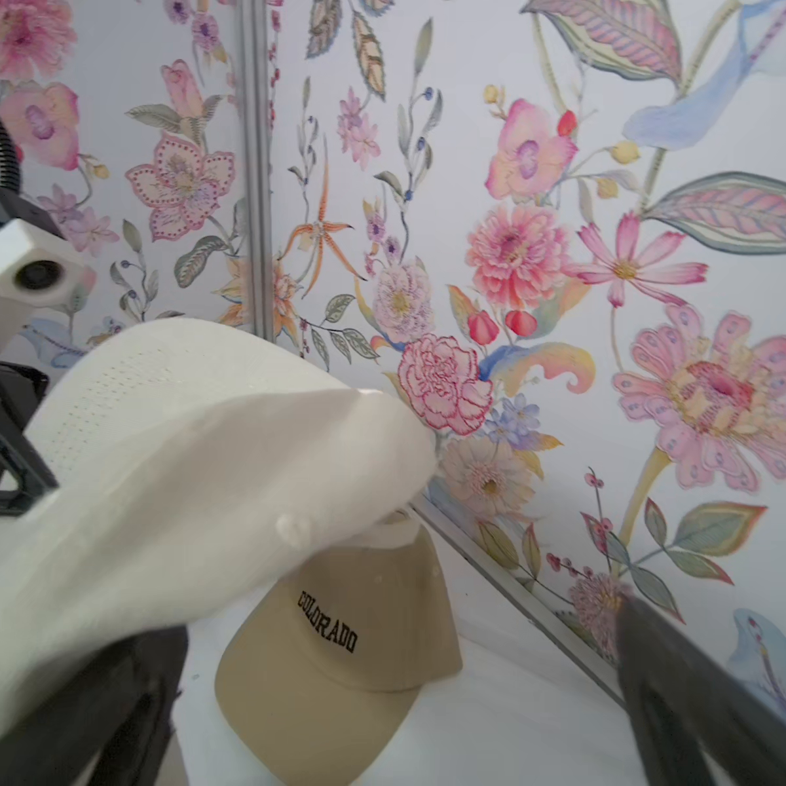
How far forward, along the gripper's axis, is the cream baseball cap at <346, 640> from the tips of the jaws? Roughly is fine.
20 centimetres

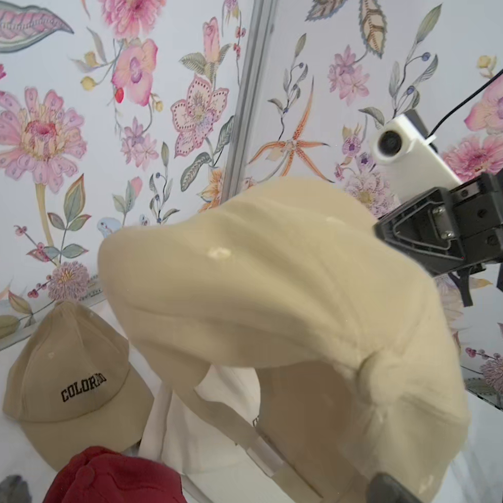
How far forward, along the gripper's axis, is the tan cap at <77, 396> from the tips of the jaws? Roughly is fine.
31 centimetres

